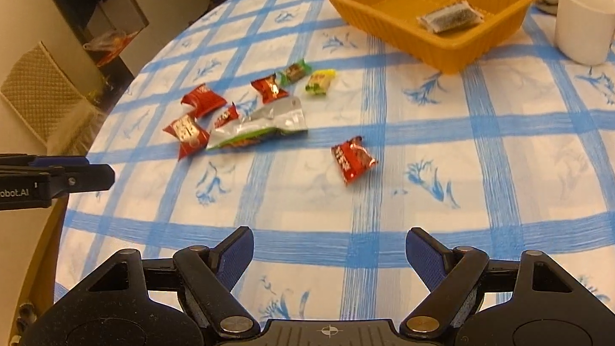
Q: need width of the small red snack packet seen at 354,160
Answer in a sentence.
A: A gripper closing on the small red snack packet seen at 354,160 needs an opening of about 2.8 cm.
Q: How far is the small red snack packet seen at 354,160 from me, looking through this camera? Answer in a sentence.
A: The image puts the small red snack packet seen at 354,160 at a depth of 27.5 cm.
